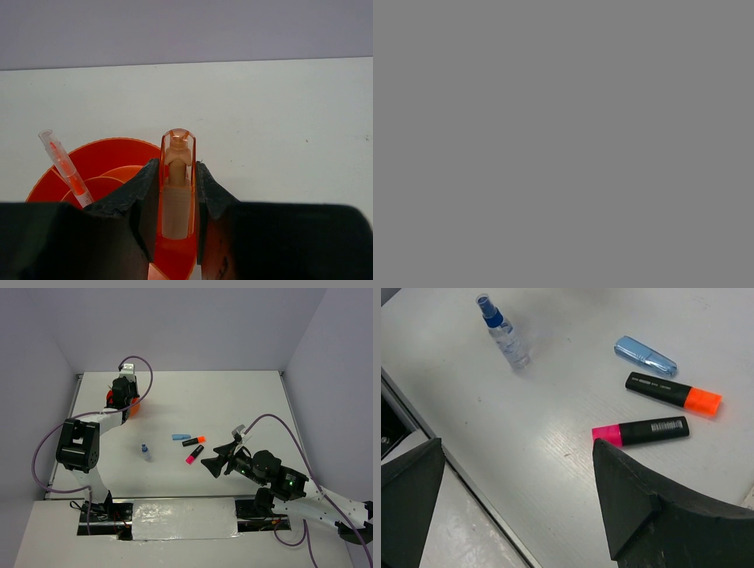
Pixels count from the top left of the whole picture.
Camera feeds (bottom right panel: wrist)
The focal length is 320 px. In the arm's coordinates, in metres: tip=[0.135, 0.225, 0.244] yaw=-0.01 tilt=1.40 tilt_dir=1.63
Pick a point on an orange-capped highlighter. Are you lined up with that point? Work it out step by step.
Orange-capped highlighter: pixel (671, 393)
Going straight down, the gripper lands at: (601, 523)
Error right in the image ≈ 0.097 m
Error up in the image ≈ 0.135 m
Image right, in the arm's axes = (cos(yaw), sin(yaw)) = (cos(-0.01), sin(-0.01)) = (1.000, -0.010)
Image up, in the arm's axes = (-sin(yaw), cos(yaw)) = (0.010, 1.000)
Move = error right × image right + error up × image up = 0.097 × (1.000, -0.010) + 0.135 × (0.010, 1.000) = (0.098, 0.134) m
New position = tip + move = (0.135, 0.225) + (0.098, 0.134) = (0.233, 0.359) m
Length of the move = √(0.098² + 0.134²) = 0.166 m
Lined up (within 0.02 m)? 0.166 ≥ 0.02, so no
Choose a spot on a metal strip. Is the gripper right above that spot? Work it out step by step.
Metal strip: pixel (492, 511)
Going straight down, the gripper lands at: (601, 523)
Error right in the image ≈ -0.130 m
Error up in the image ≈ 0.020 m
Image right, in the arm's axes = (cos(yaw), sin(yaw)) = (cos(-0.01), sin(-0.01)) = (1.000, -0.010)
Image up, in the arm's axes = (-sin(yaw), cos(yaw)) = (0.010, 1.000)
Move = error right × image right + error up × image up = -0.130 × (1.000, -0.010) + 0.020 × (0.010, 1.000) = (-0.130, 0.021) m
New position = tip + move = (0.135, 0.225) + (-0.130, 0.021) = (0.005, 0.246) m
Length of the move = √((-0.130)² + 0.021²) = 0.132 m
Lined up (within 0.02 m)? 0.132 ≥ 0.02, so no
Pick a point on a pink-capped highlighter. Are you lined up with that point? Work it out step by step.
Pink-capped highlighter: pixel (640, 430)
Going straight down, the gripper lands at: (601, 523)
Error right in the image ≈ 0.056 m
Error up in the image ≈ 0.094 m
Image right, in the arm's axes = (cos(yaw), sin(yaw)) = (cos(-0.01), sin(-0.01)) = (1.000, -0.010)
Image up, in the arm's axes = (-sin(yaw), cos(yaw)) = (0.010, 1.000)
Move = error right × image right + error up × image up = 0.056 × (1.000, -0.010) + 0.094 × (0.010, 1.000) = (0.057, 0.093) m
New position = tip + move = (0.135, 0.225) + (0.057, 0.093) = (0.192, 0.318) m
Length of the move = √(0.057² + 0.093²) = 0.109 m
Lined up (within 0.02 m)? 0.109 ≥ 0.02, so no
